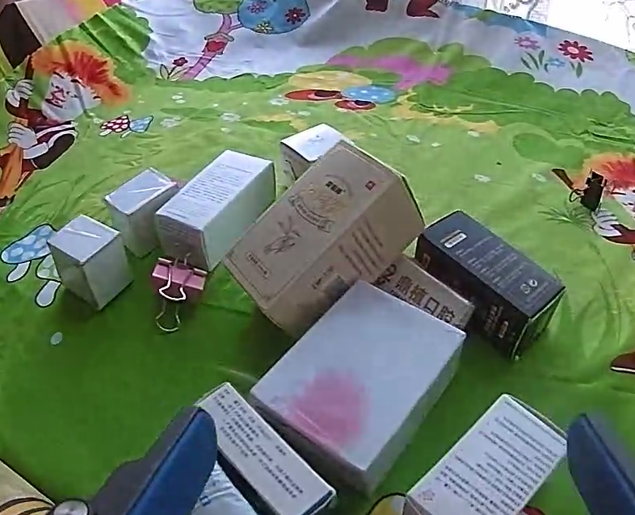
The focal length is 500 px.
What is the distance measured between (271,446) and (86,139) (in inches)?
15.68

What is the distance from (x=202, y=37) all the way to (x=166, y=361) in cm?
48.2

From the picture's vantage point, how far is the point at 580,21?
20.73 inches

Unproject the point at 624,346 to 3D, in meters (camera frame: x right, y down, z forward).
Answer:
(0.186, 0.055, 0.259)

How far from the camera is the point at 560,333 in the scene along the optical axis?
272 mm

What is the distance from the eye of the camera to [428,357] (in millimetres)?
226

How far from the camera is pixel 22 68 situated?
1.499ft

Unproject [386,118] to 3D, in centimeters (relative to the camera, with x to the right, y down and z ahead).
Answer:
(6.4, -13.4, 46.0)

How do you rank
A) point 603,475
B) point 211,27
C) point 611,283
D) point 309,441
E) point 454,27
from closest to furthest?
point 603,475, point 309,441, point 611,283, point 454,27, point 211,27

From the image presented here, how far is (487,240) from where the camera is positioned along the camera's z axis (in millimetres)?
277

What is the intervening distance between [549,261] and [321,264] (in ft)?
0.57

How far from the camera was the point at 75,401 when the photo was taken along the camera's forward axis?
0.839 feet

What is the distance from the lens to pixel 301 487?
0.618 feet

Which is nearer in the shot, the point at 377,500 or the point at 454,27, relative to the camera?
the point at 377,500

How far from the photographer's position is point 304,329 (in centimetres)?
26.1

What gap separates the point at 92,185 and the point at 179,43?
289mm

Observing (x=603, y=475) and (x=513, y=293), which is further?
(x=513, y=293)

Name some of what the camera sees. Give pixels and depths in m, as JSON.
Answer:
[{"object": "pink binder clip", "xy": [179, 280], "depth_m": 0.289}, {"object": "tan box", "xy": [321, 232], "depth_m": 0.246}, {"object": "green cartoon cloth", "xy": [547, 160], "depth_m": 0.405}, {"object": "pink blot", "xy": [330, 410], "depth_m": 0.212}, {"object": "black box", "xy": [489, 280], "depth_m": 0.253}, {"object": "text-printed box", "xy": [489, 475], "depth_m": 0.177}]
